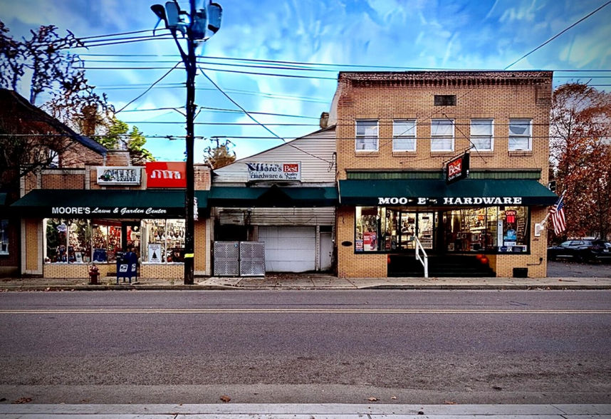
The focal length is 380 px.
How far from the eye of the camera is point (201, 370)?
5.19m

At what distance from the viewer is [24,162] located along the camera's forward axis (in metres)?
15.6

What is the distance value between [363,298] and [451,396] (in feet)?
21.9

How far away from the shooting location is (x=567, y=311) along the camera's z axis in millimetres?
9188

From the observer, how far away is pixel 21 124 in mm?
16453

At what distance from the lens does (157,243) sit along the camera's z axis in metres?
16.4

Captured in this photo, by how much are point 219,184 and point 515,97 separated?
529 inches

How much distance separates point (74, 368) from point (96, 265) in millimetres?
12383

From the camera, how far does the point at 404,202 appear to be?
1528 centimetres

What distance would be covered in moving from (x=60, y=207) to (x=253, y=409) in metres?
14.9

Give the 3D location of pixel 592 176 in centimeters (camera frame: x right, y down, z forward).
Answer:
(2039, -236, 2698)

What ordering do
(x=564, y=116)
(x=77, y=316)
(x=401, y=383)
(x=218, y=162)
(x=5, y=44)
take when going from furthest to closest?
(x=218, y=162) > (x=564, y=116) > (x=5, y=44) > (x=77, y=316) > (x=401, y=383)

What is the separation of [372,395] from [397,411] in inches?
22.1

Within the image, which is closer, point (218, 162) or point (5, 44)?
point (5, 44)

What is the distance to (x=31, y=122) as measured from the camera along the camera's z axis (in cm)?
1666

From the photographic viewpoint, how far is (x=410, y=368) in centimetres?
532

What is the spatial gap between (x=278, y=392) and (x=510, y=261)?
14773 mm

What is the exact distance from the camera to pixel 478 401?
4.33 m

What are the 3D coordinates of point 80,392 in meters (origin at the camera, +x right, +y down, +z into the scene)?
(-2.70, 2.19, 4.55)

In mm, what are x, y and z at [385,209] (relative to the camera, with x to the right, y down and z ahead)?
(3551, 16, 16812)

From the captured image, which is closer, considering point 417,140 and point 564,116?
point 417,140

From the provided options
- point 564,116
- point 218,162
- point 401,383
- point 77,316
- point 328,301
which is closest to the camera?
point 401,383
